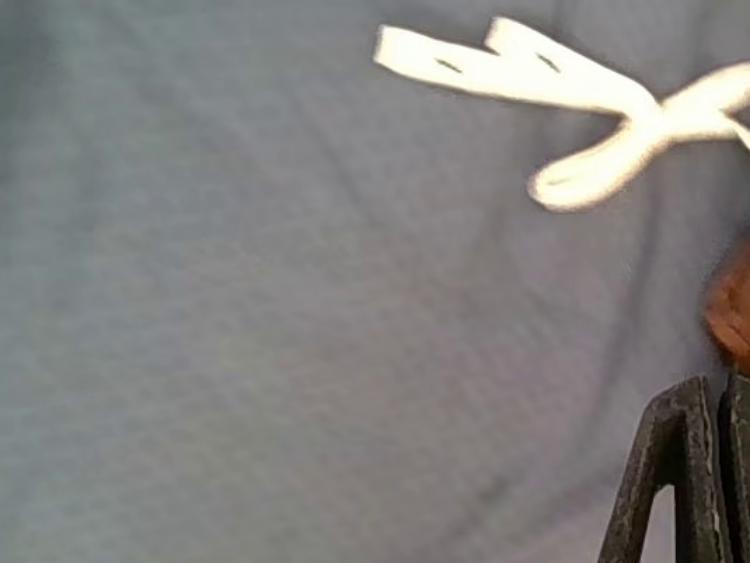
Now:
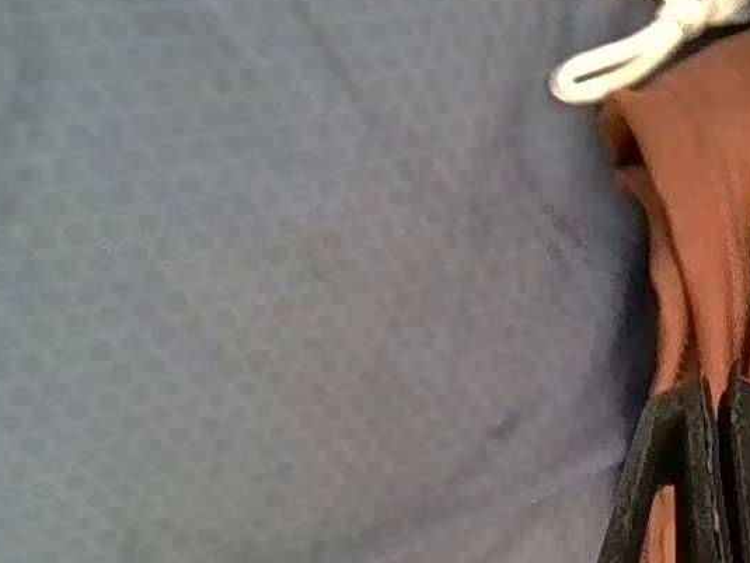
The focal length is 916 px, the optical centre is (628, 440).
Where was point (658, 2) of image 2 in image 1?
[622, 118]
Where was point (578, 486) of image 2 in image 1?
[561, 546]
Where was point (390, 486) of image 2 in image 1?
[389, 546]
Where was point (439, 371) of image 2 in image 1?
[433, 441]
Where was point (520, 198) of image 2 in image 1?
[504, 287]
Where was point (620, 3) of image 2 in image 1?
[589, 118]
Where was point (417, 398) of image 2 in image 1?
[413, 465]
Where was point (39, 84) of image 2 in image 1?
[92, 200]
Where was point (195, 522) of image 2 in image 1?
out of view
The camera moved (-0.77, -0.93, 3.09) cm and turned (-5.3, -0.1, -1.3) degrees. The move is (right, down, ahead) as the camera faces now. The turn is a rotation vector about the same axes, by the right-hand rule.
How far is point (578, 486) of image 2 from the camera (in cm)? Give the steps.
Same point in image 1: (561, 546)
Lens distortion: small
Without the rotation = (561, 546) rotated by (5.3, 0.1, 1.3) degrees = (562, 459)
Shift in y = 459 − 486 = -27 px
Pixels from centre = 459 − 440 = 19 px
Depth = (focal length × move down − pixels from centre × move ahead) ÷ shift = (916 × (-0.93) − 19 × 3.09) ÷ (-27) = (-851.88 − 58.71) ÷ (-27) = -910.59 ÷ (-27) = 33.7 cm
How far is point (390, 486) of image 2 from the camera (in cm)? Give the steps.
Same point in image 1: (389, 546)
Lens distortion: small
Without the rotation = (389, 546) rotated by (5.3, 0.1, 1.3) degrees = (391, 455)
Shift in y = 455 − 486 = -31 px
Pixels from centre = 455 − 440 = 15 px
Depth = (focal length × move down − pixels from centre × move ahead) ÷ shift = (916 × (-0.93) − 15 × 3.09) ÷ (-31) = (-851.88 − 46.35) ÷ (-31) = -898.23 ÷ (-31) = 29.0 cm
